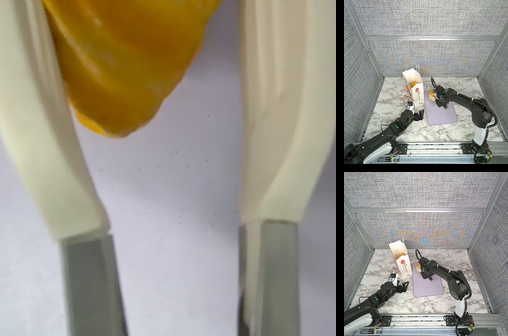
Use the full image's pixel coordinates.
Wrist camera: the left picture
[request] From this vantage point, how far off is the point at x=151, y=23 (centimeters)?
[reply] 9.1cm
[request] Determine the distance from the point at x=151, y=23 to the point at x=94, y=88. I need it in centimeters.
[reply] 2.0cm
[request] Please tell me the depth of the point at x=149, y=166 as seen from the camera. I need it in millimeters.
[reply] 143mm
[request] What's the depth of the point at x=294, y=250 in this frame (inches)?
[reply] 2.6in
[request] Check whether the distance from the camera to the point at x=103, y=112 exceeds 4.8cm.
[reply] Yes
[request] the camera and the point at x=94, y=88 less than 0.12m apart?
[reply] Yes
